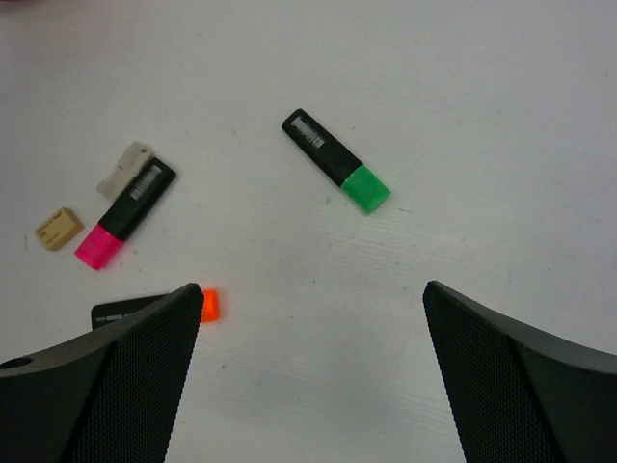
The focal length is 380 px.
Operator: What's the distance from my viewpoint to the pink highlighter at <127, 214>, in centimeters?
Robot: 31 cm.
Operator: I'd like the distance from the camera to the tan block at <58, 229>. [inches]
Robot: 12 in.
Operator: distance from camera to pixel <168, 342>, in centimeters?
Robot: 12 cm.
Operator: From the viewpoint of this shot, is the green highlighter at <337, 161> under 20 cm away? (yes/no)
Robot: No.
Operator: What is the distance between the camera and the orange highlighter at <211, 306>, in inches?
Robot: 12 in.
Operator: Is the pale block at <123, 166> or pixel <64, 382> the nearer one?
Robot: Pixel <64, 382>.
